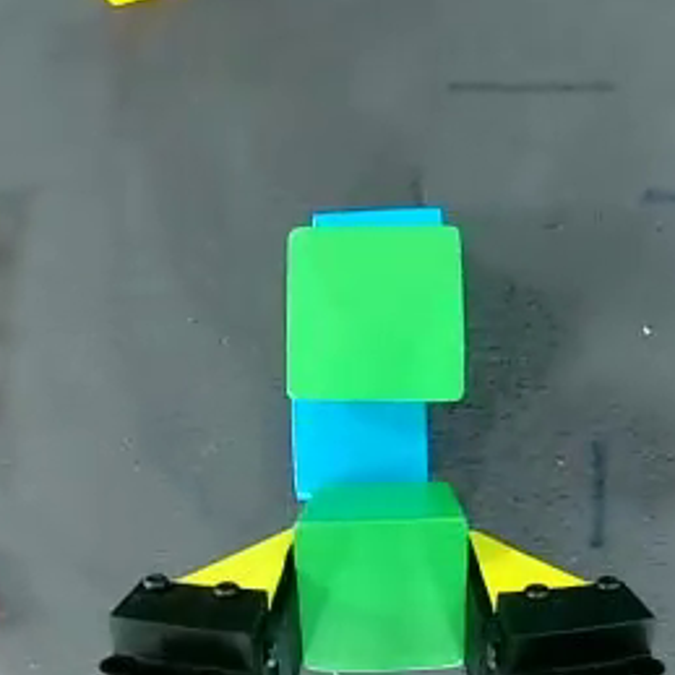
Q: Can you estimate how wide the green cube at (376, 324) actually is? No need to be exact. Write numbers in words.
A: Three centimetres
Q: How far away from the viewer does the green cube at (376, 324) sit? No need to be exact. Write numbers in words.
A: Nine centimetres
